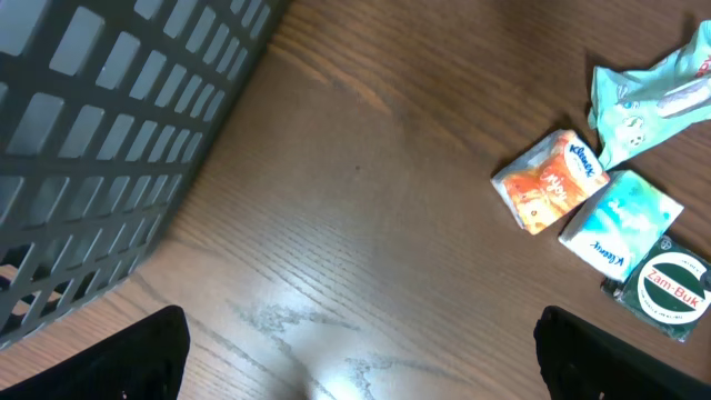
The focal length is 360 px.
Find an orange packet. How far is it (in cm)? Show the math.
Pixel: (553, 177)
Opposite edges: (510, 208), (590, 150)
Span in pixels = √((590 - 510)² + (208 - 150)²) = 99 px
Actual span ≈ 7.4 cm
Depth = focal length · actual span / span in pixels = 360 · 7.4 / 99 = 26.9 cm
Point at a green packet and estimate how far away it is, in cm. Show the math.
Pixel: (664, 293)
Opposite edges: (640, 318), (684, 249)
Span in pixels = √((684 - 640)² + (318 - 249)²) = 82 px
Actual span ≈ 6.3 cm
Depth = focal length · actual span / span in pixels = 360 · 6.3 / 82 = 27.7 cm
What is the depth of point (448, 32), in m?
0.308
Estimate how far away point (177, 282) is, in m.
0.328
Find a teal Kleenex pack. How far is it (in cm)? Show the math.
Pixel: (611, 233)
Opposite edges: (587, 262), (651, 185)
Span in pixels = √((651 - 587)² + (262 - 185)²) = 100 px
Actual span ≈ 7.5 cm
Depth = focal length · actual span / span in pixels = 360 · 7.5 / 100 = 27.0 cm
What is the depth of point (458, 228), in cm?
31.1
